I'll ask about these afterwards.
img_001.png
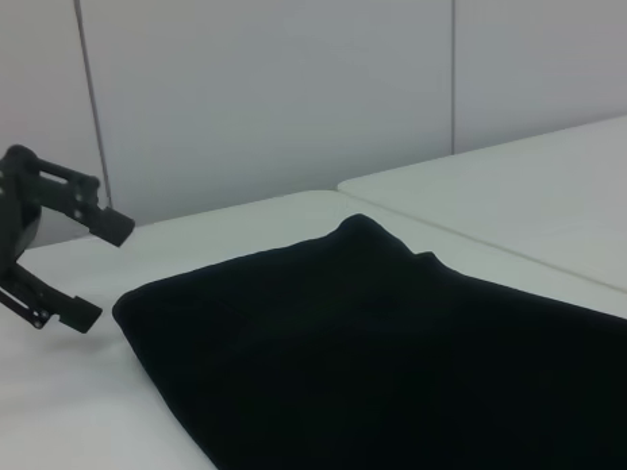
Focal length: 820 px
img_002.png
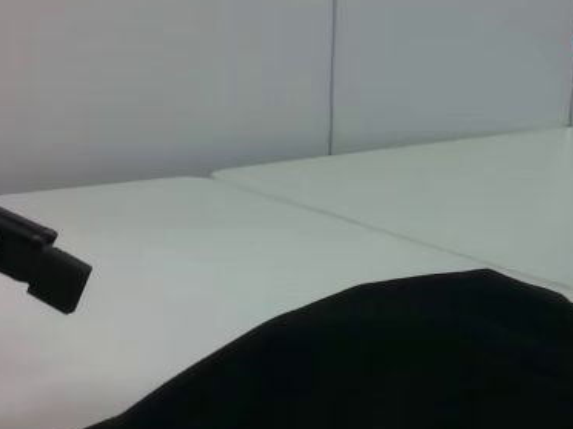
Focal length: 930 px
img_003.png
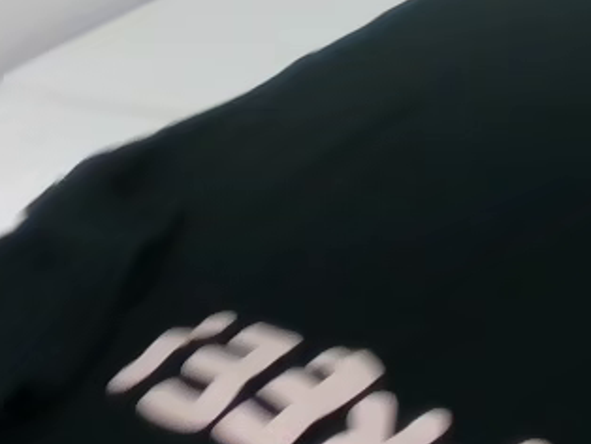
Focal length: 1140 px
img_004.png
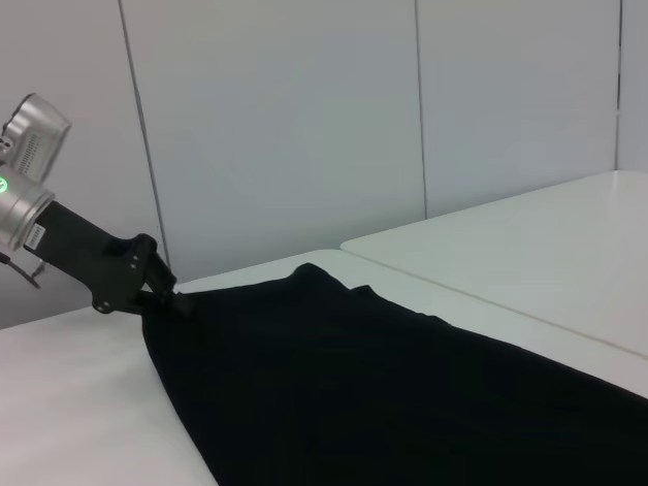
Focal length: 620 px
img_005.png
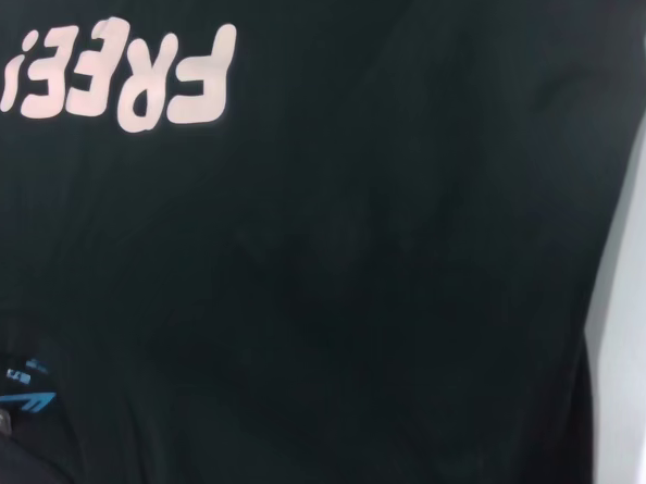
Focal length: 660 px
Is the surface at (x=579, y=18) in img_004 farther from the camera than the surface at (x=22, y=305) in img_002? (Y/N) Y
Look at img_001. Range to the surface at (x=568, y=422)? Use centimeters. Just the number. 38.5
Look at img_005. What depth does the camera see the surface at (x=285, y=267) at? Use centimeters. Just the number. 25.8
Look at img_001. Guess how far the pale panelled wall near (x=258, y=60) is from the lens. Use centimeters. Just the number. 82.9
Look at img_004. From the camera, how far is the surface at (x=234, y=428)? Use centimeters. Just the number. 42.0
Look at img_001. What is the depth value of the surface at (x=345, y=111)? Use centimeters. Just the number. 88.5
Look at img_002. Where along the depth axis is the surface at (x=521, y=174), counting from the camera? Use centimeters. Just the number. 93.1
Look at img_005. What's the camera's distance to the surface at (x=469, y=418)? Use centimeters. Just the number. 20.9
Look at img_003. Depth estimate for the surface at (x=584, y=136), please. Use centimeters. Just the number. 50.9
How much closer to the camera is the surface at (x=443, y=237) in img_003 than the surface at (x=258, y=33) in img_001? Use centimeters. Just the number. 36.2
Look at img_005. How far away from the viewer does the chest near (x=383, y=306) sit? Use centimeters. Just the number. 23.3
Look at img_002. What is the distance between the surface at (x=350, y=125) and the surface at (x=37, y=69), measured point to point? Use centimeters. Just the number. 35.3
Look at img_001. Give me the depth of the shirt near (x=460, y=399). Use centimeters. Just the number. 41.0
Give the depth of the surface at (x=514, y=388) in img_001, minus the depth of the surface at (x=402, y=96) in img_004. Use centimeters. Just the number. -48.6
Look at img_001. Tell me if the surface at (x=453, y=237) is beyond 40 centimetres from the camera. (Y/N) Y
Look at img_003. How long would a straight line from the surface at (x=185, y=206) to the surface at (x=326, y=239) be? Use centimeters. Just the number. 9.7
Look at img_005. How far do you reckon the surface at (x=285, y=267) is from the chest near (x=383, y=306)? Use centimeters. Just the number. 4.6
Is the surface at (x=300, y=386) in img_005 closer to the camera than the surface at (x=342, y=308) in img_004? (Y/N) Y
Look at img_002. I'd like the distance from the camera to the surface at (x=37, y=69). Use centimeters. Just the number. 85.4
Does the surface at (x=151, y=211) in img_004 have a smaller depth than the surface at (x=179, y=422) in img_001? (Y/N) N
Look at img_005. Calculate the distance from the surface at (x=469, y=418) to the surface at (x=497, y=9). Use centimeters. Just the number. 14.1
